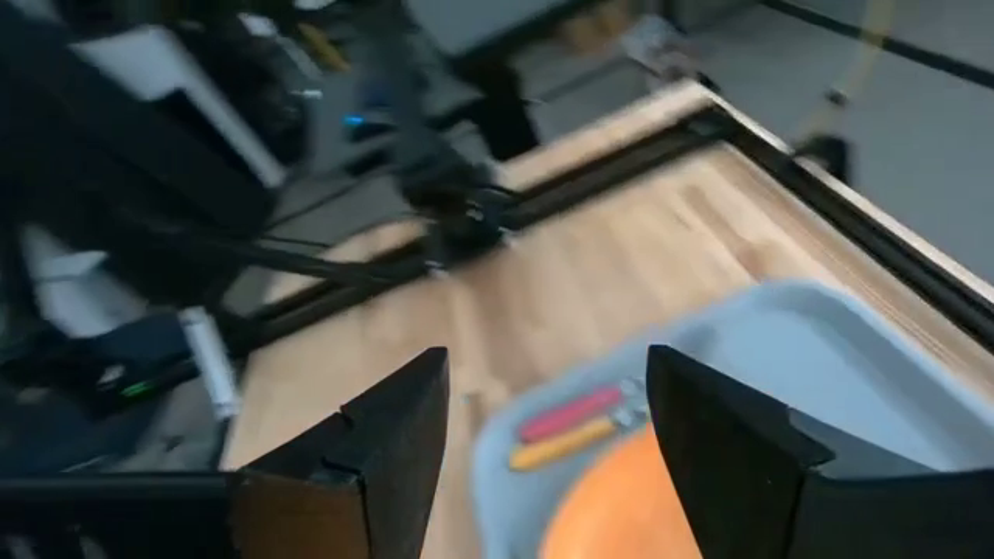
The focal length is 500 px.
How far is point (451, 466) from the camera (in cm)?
47.6
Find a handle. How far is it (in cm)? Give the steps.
Pixel: (533, 455)
Opposite edges: (509, 464), (614, 425)
Size in pixels = √((614 − 509)² + (464 − 425)²) = 112 px
Actual size ≈ 9.8 cm
Distance = focal length × actual size ÷ size in pixels = 500 × 9.8 ÷ 112 = 43.8 cm
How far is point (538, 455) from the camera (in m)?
0.439
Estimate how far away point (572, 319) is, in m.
0.546
